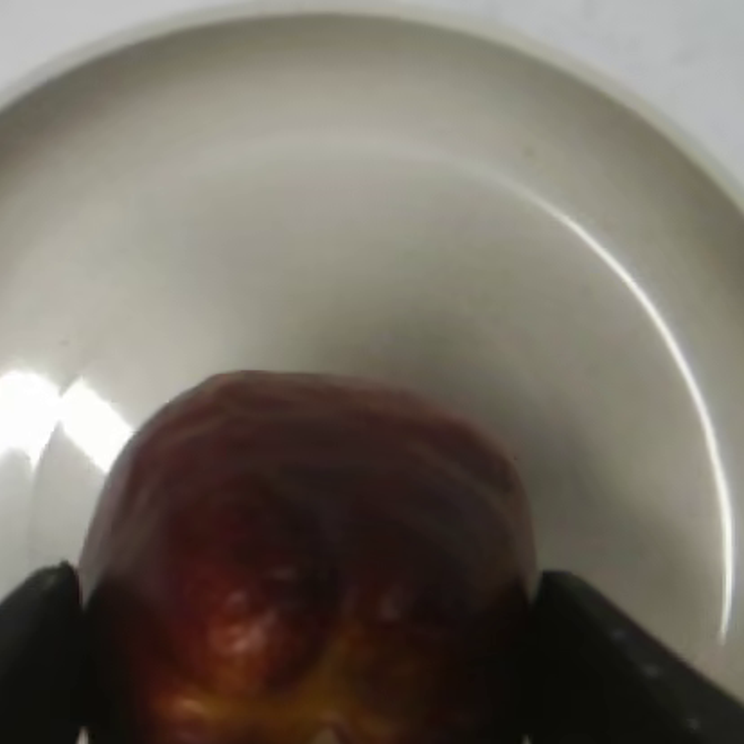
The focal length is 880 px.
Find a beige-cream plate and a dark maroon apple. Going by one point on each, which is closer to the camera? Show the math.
Beige-cream plate: pixel (389, 196), depth ≈ 19.0 cm
Dark maroon apple: pixel (306, 558), depth ≈ 9.6 cm
Comparison: 9.6 < 19.0
Closer to the camera: dark maroon apple
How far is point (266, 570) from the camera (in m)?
0.094
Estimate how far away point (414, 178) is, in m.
0.190
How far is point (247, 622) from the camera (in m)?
0.092
